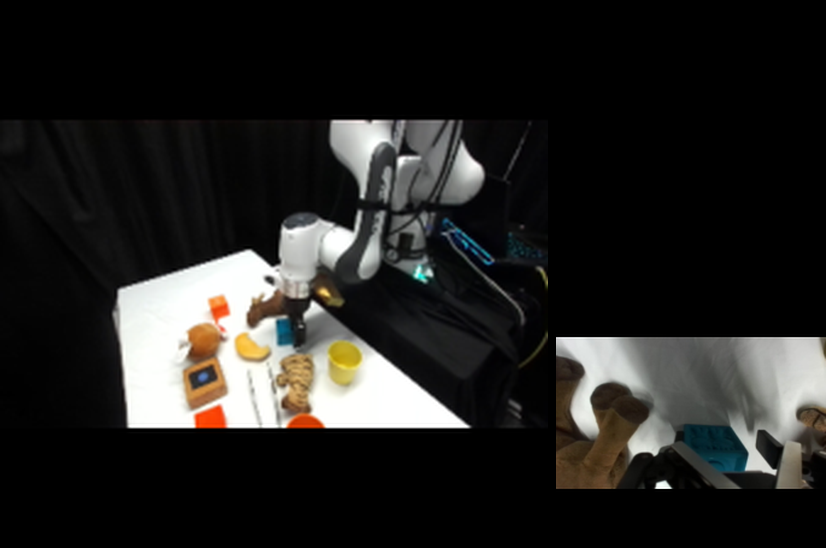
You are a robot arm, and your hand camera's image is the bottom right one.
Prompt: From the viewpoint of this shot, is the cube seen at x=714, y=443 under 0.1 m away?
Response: no

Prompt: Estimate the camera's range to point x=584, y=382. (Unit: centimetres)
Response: Roughly 15.2 cm.

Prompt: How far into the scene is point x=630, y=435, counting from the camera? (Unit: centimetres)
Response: It's roughly 13.5 cm from the lens.

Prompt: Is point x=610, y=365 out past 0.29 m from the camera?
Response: no

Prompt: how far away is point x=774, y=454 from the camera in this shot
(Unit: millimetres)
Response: Close to 120 mm.

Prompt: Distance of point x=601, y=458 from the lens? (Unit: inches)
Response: Looks like 5.1 in.

